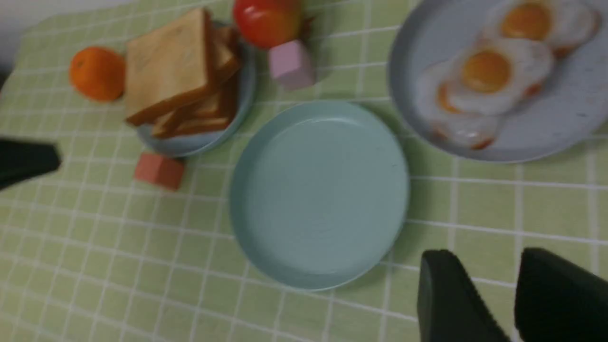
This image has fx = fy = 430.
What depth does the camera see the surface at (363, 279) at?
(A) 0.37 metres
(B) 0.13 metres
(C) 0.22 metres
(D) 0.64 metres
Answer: A
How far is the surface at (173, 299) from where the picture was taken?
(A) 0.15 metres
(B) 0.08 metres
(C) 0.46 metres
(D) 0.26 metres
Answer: C
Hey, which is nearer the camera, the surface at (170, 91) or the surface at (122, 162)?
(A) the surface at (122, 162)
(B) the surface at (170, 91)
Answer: B
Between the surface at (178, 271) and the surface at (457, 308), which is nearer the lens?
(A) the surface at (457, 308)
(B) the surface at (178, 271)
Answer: A
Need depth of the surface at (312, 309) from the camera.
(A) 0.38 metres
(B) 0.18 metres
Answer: A
